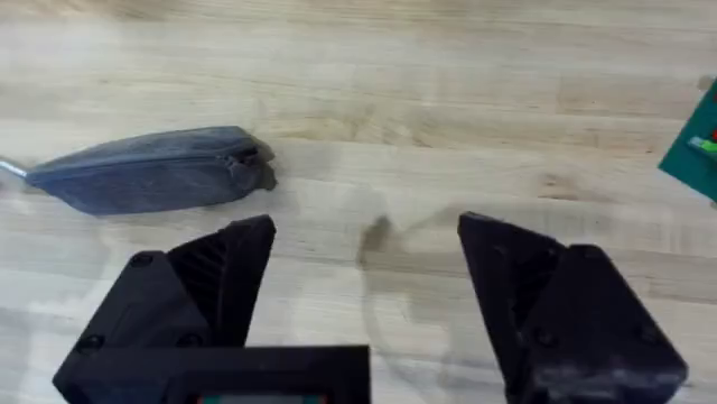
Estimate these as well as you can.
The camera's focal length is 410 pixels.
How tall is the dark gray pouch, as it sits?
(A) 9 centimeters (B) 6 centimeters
(A)

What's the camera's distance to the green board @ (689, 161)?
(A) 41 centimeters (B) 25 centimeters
(A)

